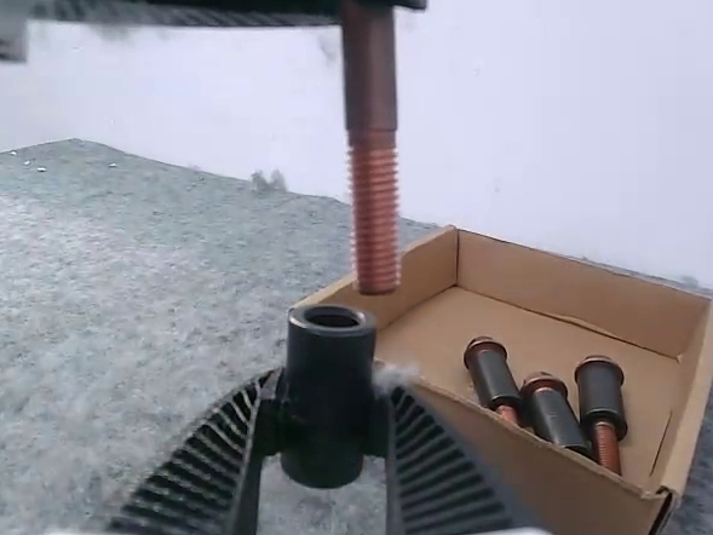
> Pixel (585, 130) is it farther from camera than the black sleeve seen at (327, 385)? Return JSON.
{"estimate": true}
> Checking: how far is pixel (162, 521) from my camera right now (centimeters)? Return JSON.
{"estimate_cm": 7.9}
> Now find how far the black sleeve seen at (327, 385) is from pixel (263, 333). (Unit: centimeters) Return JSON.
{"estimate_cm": 19.0}
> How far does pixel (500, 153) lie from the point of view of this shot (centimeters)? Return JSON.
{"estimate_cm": 41.7}
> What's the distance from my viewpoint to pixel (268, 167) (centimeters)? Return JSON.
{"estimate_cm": 52.8}
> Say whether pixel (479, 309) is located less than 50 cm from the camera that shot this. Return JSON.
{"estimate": true}
